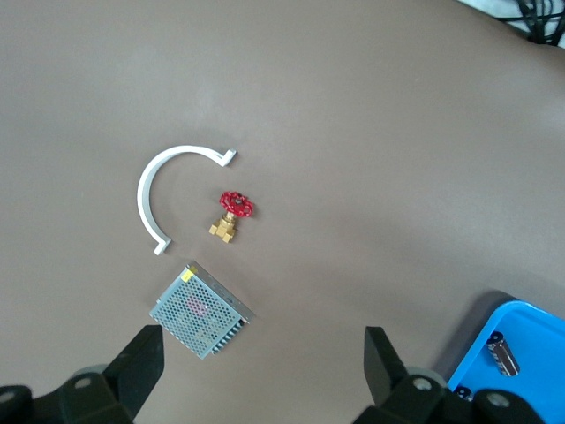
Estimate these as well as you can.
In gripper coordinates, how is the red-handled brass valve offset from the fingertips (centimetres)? Along the gripper's own axes, the red-handled brass valve is offset from the fingertips by 6.1 cm left, 4.8 cm up and 33.3 cm forward.
